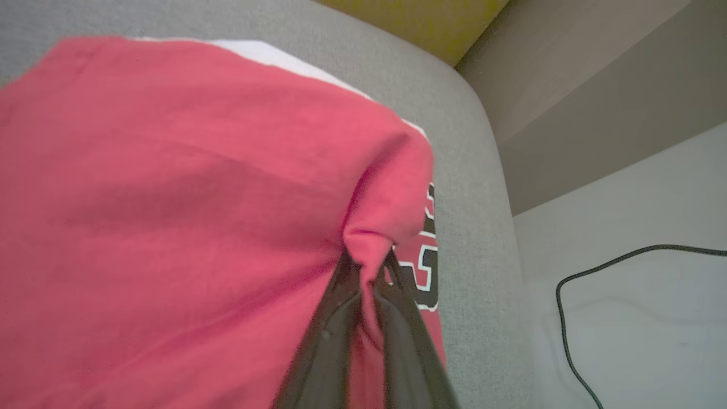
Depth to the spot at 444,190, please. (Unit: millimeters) 253
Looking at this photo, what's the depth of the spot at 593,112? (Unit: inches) 12.2
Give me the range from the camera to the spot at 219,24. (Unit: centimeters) 21.3
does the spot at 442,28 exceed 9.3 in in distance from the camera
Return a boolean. True
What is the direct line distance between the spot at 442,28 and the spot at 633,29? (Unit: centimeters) 21.0
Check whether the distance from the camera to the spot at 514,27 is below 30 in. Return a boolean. True
